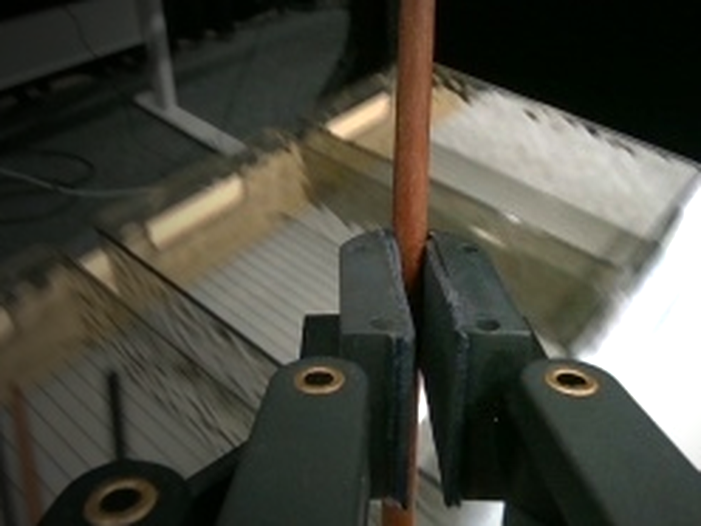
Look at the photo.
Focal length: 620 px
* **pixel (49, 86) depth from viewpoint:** 196.5cm
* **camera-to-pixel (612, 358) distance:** 39.8cm
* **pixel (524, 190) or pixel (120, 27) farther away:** Pixel (120, 27)
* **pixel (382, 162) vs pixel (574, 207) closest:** Pixel (382, 162)
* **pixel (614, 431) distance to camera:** 6.3cm
